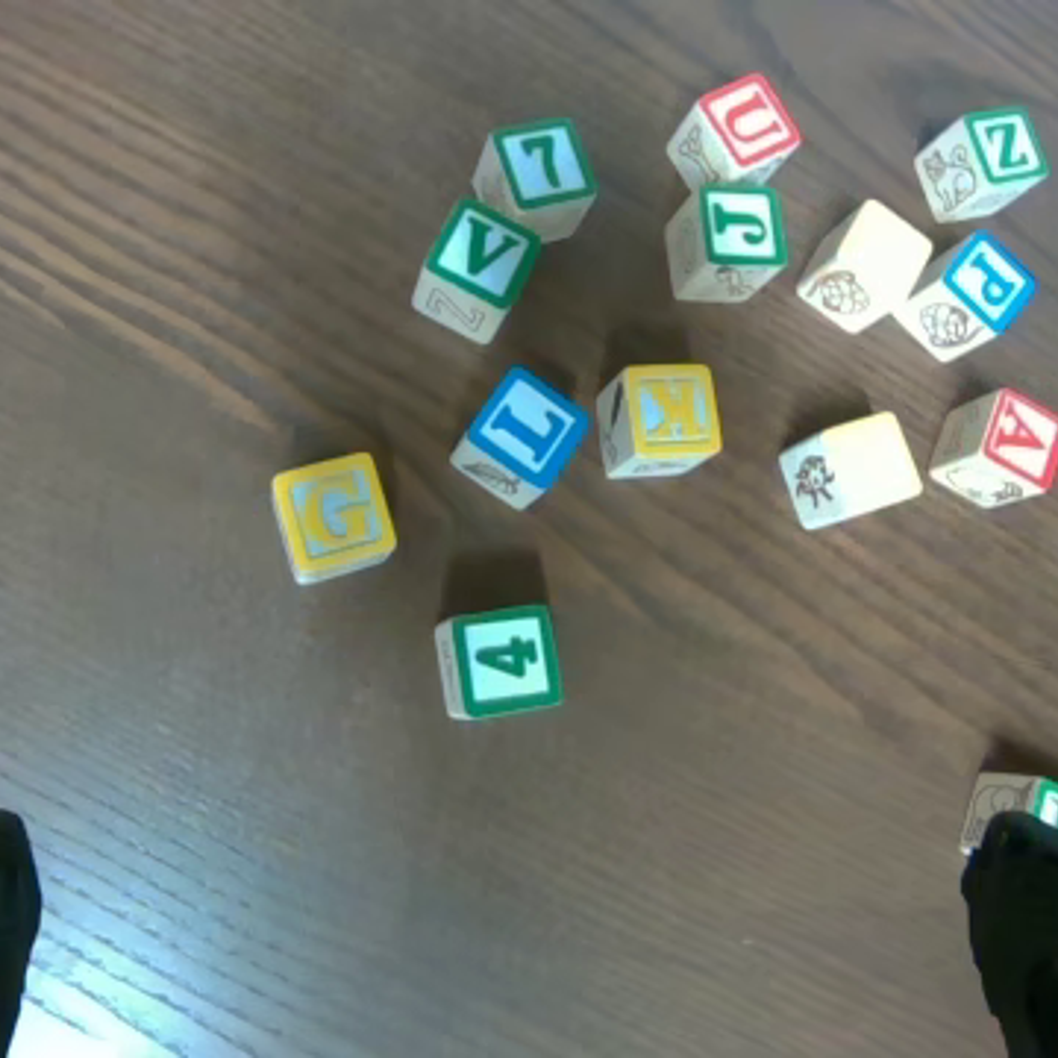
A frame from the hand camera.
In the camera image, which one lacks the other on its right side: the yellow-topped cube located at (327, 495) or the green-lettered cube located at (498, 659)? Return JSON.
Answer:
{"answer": "the green-lettered cube"}
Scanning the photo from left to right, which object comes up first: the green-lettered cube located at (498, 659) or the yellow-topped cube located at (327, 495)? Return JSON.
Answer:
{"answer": "the yellow-topped cube"}
